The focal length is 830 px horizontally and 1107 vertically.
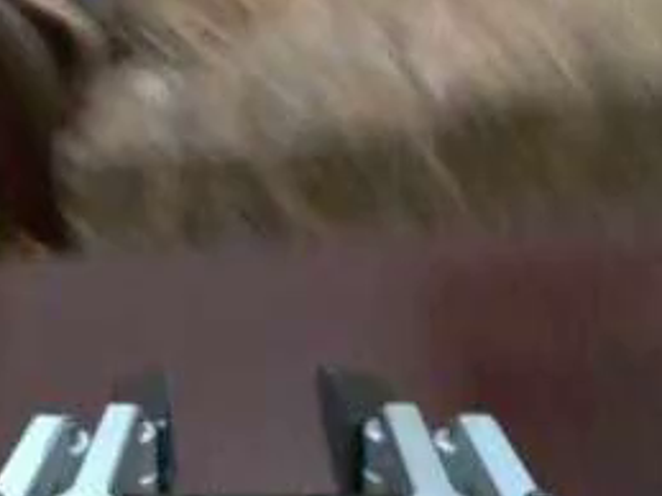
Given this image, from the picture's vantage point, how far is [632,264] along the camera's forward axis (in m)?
0.713

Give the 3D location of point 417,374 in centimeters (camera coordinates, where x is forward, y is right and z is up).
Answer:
(65.0, 6.1, -6.9)

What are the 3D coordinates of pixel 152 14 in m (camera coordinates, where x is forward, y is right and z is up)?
(1.334, -0.297, 0.291)

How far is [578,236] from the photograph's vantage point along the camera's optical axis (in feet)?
2.453

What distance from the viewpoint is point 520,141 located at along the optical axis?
1.104 metres

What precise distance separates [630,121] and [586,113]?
1.94 inches

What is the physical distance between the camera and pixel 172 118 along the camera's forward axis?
1.211m

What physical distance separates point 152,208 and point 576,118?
0.587 m

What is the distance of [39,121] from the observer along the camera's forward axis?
125.5 centimetres

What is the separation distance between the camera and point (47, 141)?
4.156 ft

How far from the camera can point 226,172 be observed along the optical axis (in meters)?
1.181

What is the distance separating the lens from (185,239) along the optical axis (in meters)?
1.219

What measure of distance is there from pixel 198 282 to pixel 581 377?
1.112 ft

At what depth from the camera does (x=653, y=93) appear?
1.062 meters

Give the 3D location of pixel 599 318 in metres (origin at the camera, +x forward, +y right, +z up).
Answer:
(0.671, 0.196, -0.036)

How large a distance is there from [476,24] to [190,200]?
18.04 inches
